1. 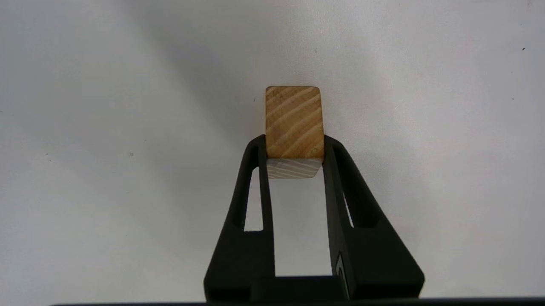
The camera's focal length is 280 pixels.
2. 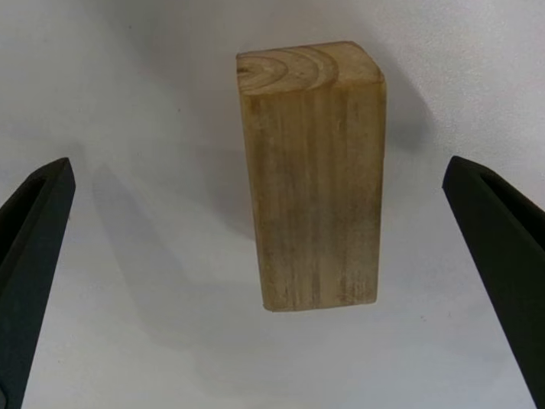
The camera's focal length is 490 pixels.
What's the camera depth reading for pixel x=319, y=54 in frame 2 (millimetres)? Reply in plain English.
Approximately 116 millimeters.
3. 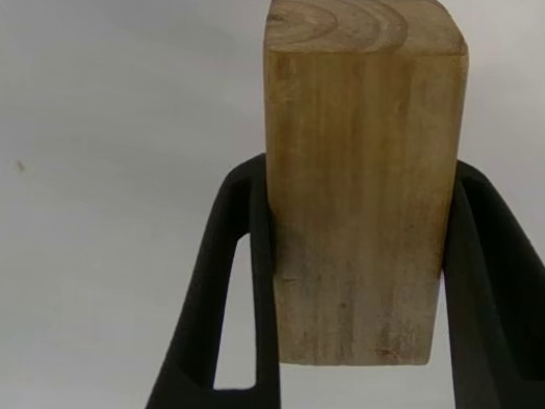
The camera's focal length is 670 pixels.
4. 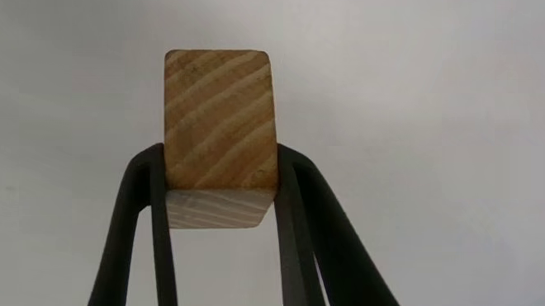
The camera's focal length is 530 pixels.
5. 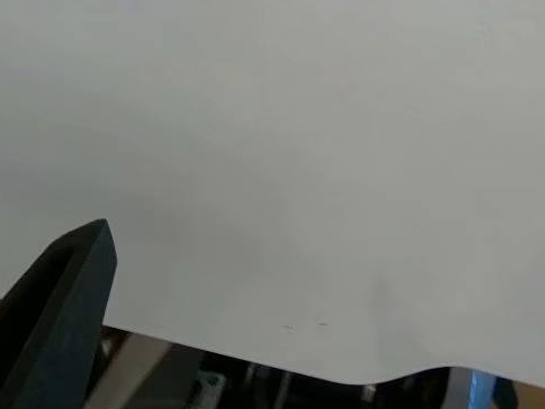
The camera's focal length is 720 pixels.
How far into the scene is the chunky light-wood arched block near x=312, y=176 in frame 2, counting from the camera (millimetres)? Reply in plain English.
It's 109 millimeters away.
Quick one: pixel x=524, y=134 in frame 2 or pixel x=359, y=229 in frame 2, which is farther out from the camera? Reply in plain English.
Pixel x=524, y=134 in frame 2 is deeper.
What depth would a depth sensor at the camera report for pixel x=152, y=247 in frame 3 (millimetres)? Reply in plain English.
Roughly 220 millimeters.
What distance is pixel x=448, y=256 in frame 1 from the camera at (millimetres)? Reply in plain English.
It's 185 millimeters away.
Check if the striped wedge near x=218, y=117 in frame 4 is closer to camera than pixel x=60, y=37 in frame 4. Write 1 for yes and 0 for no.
1
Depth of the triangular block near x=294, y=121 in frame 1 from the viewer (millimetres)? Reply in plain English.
Roughly 111 millimeters.
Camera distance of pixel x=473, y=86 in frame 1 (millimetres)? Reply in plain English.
The depth is 132 millimeters.
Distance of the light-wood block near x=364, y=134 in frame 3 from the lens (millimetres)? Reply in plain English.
That's 98 millimeters.
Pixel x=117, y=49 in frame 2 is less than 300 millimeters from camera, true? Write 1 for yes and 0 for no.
1
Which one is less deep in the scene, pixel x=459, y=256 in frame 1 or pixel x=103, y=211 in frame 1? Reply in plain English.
Pixel x=103, y=211 in frame 1 is closer to the camera.
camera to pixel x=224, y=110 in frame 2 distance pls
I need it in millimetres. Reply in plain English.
Around 131 millimeters.
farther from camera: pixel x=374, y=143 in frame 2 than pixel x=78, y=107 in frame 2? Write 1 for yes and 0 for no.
0
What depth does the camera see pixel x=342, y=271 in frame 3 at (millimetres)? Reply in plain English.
Somewhere near 110 millimeters.
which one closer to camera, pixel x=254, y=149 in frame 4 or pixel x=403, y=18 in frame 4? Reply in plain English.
Pixel x=254, y=149 in frame 4, I think.
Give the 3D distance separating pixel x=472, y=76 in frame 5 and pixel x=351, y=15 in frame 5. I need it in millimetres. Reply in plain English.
Roughly 60 millimeters in a straight line.
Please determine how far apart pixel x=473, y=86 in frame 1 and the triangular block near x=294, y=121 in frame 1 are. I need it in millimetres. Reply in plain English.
Around 93 millimeters, point to point.
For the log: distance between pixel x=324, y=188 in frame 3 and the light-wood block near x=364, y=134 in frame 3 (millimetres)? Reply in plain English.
Just about 11 millimeters.
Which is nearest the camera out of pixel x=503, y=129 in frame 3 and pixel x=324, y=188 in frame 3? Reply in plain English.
Pixel x=324, y=188 in frame 3 sits closer.
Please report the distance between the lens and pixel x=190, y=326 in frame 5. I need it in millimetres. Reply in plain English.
Depth: 321 millimeters.
